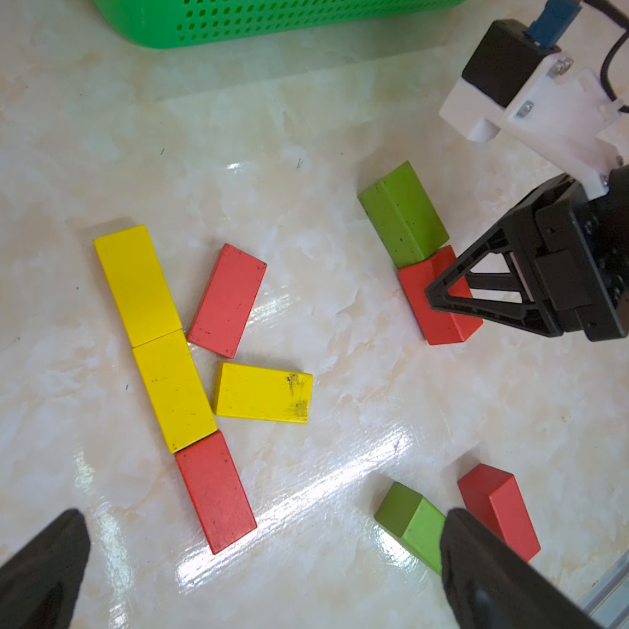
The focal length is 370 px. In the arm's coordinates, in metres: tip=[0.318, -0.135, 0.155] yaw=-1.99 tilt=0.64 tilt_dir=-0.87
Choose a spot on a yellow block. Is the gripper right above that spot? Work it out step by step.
Yellow block: pixel (131, 268)
Going straight down, the gripper lands at: (199, 430)
Gap right in the picture ≈ -0.039 m
Gap up in the picture ≈ 0.085 m
Picture right, in the arm's axes = (cos(yaw), sin(yaw)) = (cos(-1.99), sin(-1.99)) = (-0.407, -0.913)
Picture up, in the arm's axes = (-sin(yaw), cos(yaw)) = (0.913, -0.407)
Move = gap right × picture right + gap up × picture up = -0.039 × (-0.407, -0.913) + 0.085 × (0.913, -0.407) = (0.093, 0.001) m
Goal = tip + move = (0.318, -0.135) + (0.093, 0.001) = (0.411, -0.134) m
Length of the move = √(0.093² + 0.001²) = 0.093 m
Lined up (within 0.02 m)? 0.093 ≥ 0.02, so no
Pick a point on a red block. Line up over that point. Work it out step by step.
Red block: pixel (232, 291)
Going straight down, the gripper lands at: (199, 430)
Gap right in the picture ≈ 0.019 m
Gap up in the picture ≈ 0.076 m
Picture right, in the arm's axes = (cos(yaw), sin(yaw)) = (cos(-1.99), sin(-1.99)) = (-0.407, -0.913)
Picture up, in the arm's axes = (-sin(yaw), cos(yaw)) = (0.913, -0.407)
Move = gap right × picture right + gap up × picture up = 0.019 × (-0.407, -0.913) + 0.076 × (0.913, -0.407) = (0.062, -0.048) m
Goal = tip + move = (0.318, -0.135) + (0.062, -0.048) = (0.380, -0.183) m
Length of the move = √(0.062² + (-0.048)²) = 0.078 m
Already lined up (within 0.02 m)? 0.078 ≥ 0.02, so no
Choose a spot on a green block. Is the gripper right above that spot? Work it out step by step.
Green block: pixel (395, 203)
Going straight down, the gripper lands at: (199, 430)
Gap right in the picture ≈ 0.129 m
Gap up in the picture ≈ 0.136 m
Picture right, in the arm's axes = (cos(yaw), sin(yaw)) = (cos(-1.99), sin(-1.99)) = (-0.407, -0.913)
Picture up, in the arm's axes = (-sin(yaw), cos(yaw)) = (0.913, -0.407)
Move = gap right × picture right + gap up × picture up = 0.129 × (-0.407, -0.913) + 0.136 × (0.913, -0.407) = (0.072, -0.173) m
Goal = tip + move = (0.318, -0.135) + (0.072, -0.173) = (0.390, -0.308) m
Length of the move = √(0.072² + (-0.173)²) = 0.187 m
Lined up (within 0.02 m)? 0.187 ≥ 0.02, so no
